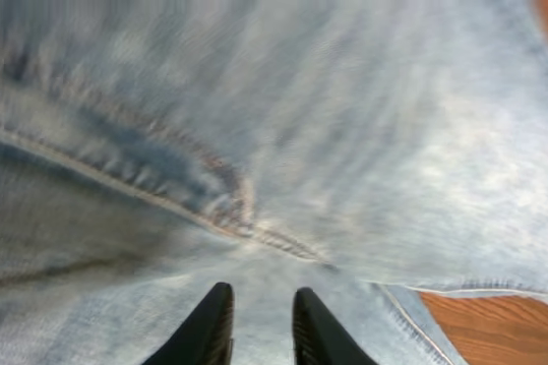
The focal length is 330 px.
[request] What distance is the denim from the camera at? Report lengths in inches. Round it.
[reply] The camera is 7 in from the denim.
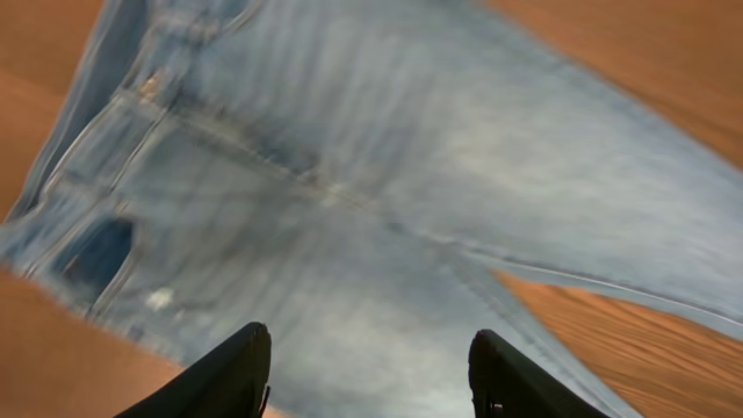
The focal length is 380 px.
[request] What distance is the denim from the camera at? Report lengths in inches. Round it.
[reply] The camera is 14 in from the denim.
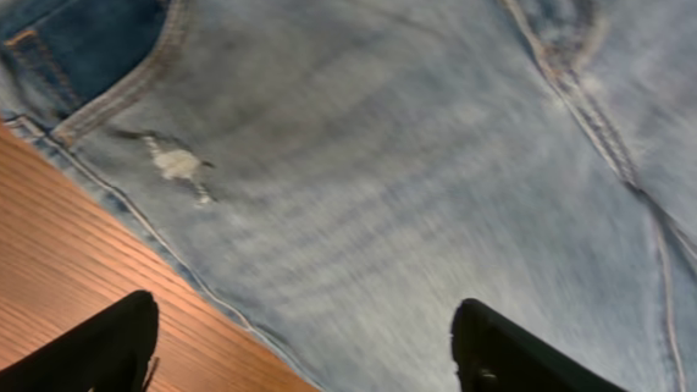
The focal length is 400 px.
[request] What distance is the pocket seen at 79,37 from the camera at? Report lengths in inches. Round it.
[reply] The camera is 7 in from the pocket seen at 79,37.
